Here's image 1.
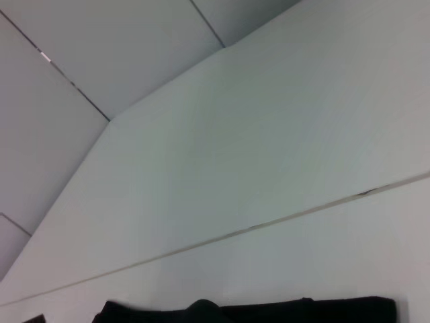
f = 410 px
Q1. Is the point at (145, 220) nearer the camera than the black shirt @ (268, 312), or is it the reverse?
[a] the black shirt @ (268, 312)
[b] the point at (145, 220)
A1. a

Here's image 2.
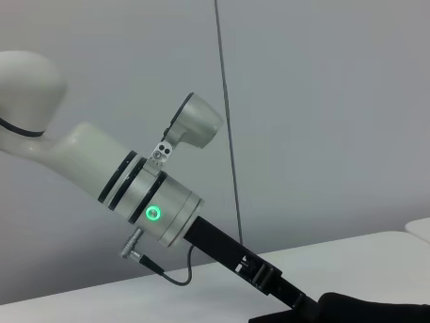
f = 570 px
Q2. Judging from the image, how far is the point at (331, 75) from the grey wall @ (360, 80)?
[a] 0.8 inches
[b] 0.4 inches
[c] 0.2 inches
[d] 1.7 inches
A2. d

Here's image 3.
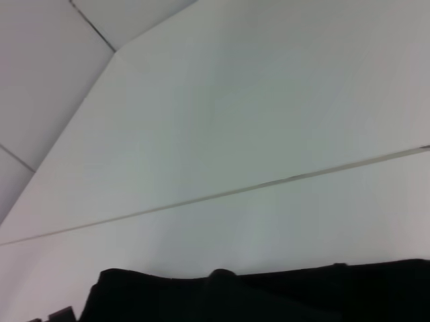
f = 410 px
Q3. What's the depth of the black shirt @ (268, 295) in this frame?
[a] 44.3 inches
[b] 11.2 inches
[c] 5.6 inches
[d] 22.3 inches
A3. b

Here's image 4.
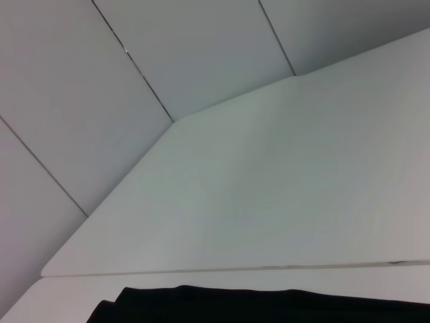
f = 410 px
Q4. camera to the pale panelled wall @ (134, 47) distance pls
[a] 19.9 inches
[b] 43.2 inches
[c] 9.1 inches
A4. b

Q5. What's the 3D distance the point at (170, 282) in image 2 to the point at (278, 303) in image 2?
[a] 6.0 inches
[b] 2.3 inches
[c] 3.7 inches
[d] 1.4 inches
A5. a

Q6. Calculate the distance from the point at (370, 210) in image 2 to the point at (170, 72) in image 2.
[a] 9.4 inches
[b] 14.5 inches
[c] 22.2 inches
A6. b

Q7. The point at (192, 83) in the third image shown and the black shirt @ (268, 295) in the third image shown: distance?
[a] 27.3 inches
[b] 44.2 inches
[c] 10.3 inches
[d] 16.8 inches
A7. d

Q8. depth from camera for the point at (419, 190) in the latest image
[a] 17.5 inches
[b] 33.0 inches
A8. a

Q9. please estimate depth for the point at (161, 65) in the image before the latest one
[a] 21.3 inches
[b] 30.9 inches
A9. b

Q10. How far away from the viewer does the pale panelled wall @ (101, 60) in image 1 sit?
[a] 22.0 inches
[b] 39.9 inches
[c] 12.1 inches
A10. b

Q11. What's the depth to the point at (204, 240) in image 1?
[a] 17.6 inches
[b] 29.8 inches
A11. a

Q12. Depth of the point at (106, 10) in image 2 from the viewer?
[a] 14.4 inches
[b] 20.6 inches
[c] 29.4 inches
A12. c

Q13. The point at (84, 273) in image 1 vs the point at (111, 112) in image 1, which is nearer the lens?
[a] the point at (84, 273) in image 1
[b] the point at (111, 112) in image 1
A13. a

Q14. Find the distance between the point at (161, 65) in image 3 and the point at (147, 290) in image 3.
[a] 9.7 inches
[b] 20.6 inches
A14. b

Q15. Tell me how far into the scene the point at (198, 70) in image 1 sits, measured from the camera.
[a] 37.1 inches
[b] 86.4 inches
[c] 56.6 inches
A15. a

